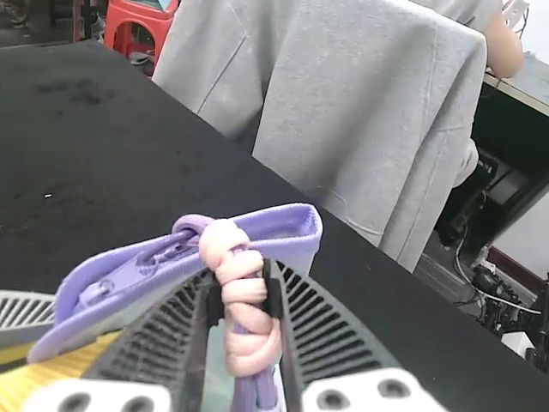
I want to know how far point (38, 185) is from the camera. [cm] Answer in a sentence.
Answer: Measured from the camera, point (38, 185) is 41.0 cm away.
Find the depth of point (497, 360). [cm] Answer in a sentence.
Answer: The camera sees point (497, 360) at a depth of 40.8 cm.
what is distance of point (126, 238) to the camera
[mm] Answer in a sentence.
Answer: The depth of point (126, 238) is 394 mm.
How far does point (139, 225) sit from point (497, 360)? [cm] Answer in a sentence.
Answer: Going straight from point (497, 360) to point (139, 225) covers 40.1 cm.
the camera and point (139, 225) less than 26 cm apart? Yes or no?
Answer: no
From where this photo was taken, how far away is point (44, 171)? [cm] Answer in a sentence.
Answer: The z-distance from the camera to point (44, 171) is 42.6 cm.
